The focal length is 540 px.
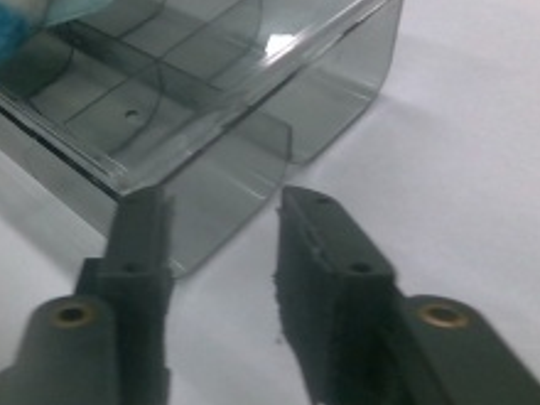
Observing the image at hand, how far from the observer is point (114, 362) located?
0.199 feet

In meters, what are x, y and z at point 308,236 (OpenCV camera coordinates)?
(0.006, 0.005, 0.086)

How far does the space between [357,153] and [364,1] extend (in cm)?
5.1

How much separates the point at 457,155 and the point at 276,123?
7.2 centimetres

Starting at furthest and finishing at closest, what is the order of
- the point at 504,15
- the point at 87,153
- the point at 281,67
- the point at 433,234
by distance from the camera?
the point at 504,15 → the point at 433,234 → the point at 281,67 → the point at 87,153

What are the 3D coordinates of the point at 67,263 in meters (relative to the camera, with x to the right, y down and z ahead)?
(-0.065, 0.020, 0.165)

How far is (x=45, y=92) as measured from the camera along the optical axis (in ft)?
0.72

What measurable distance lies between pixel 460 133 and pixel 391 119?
2.3cm

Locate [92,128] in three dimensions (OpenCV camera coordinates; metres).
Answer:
(-0.070, -0.029, 0.201)

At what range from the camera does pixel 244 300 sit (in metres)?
0.16

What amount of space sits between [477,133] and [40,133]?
14.7 centimetres

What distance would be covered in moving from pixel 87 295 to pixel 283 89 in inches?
3.68

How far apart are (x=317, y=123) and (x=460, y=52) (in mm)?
86

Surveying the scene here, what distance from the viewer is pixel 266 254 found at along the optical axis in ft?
0.55

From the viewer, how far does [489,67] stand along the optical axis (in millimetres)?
223

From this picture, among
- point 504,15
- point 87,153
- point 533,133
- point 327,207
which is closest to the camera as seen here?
point 327,207

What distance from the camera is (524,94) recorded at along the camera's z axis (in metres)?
0.21

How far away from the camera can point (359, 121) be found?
0.20 meters

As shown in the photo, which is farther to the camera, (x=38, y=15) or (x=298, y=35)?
(x=38, y=15)

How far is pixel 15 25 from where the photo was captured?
19.1 centimetres

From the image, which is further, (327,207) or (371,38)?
(371,38)

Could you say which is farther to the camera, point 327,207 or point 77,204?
point 77,204

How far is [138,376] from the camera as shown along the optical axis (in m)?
0.07
